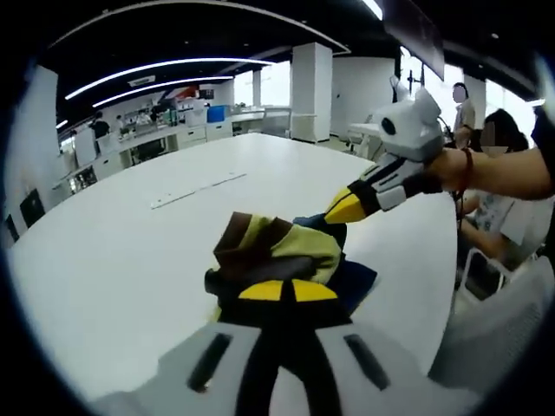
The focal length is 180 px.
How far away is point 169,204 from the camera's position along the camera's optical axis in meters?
0.390

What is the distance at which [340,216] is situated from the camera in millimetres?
204

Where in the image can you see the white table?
[130,251]

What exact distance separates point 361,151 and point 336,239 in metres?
2.447

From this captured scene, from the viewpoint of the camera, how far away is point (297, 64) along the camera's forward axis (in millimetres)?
3658

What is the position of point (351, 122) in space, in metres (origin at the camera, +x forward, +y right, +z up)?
(4.568, 1.857, 2.286)

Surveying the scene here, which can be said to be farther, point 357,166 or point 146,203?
point 357,166

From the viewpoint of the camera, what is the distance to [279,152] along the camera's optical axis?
0.754 meters

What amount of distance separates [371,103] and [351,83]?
32.30 inches

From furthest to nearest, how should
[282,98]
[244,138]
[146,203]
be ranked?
[282,98] → [244,138] → [146,203]

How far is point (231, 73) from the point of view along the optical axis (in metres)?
5.850

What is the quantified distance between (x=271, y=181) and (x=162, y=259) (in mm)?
337

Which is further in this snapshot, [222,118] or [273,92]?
[273,92]

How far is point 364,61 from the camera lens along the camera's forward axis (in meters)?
3.468

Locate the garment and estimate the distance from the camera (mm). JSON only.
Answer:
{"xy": [286, 251], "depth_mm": 175}

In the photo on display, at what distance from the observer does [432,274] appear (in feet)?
0.683

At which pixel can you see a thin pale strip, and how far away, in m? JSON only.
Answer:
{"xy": [198, 190], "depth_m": 0.449}

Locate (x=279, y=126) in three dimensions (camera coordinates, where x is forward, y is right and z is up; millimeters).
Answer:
(2625, -92, 1172)

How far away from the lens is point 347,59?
375.9cm

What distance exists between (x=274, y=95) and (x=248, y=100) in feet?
4.158
